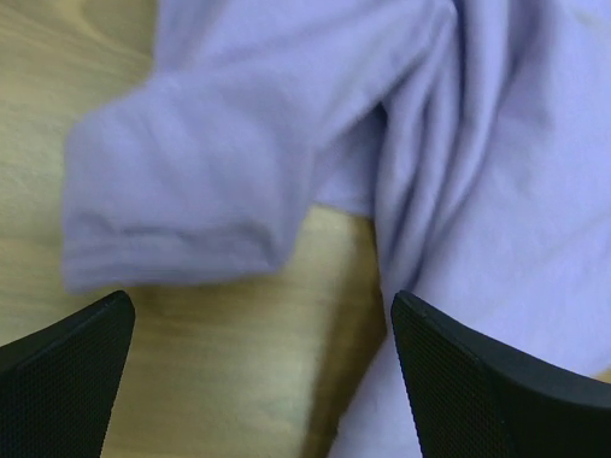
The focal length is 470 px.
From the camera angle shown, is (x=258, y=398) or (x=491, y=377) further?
(x=258, y=398)

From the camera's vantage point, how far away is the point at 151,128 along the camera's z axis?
0.419 ft

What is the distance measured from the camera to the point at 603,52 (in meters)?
0.19

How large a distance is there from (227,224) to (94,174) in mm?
40

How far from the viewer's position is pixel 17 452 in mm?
81

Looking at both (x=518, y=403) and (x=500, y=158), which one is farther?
(x=500, y=158)

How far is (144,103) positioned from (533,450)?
0.12 m

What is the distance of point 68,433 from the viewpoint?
101 millimetres

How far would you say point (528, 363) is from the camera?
9.1 cm

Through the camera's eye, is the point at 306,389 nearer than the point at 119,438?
No

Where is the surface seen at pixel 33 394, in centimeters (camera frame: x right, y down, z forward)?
(-5.3, 3.2, 8.7)

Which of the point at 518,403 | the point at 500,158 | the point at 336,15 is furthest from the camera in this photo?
the point at 500,158

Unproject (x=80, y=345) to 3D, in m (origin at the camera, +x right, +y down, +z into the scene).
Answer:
(-0.054, 0.028, 0.108)

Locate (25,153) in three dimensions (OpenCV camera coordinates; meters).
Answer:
(-0.103, -0.028, 0.168)

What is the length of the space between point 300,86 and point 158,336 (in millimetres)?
113

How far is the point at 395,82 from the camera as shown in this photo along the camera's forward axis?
17.7 cm

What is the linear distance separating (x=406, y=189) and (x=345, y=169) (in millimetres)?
30

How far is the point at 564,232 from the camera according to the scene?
186mm

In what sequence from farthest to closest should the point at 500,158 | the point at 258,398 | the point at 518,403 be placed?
the point at 258,398, the point at 500,158, the point at 518,403

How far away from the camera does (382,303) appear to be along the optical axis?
0.712 feet

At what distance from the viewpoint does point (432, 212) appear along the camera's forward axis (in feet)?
0.60

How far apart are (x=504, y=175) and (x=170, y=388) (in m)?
0.15

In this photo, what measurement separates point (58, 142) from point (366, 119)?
0.396ft
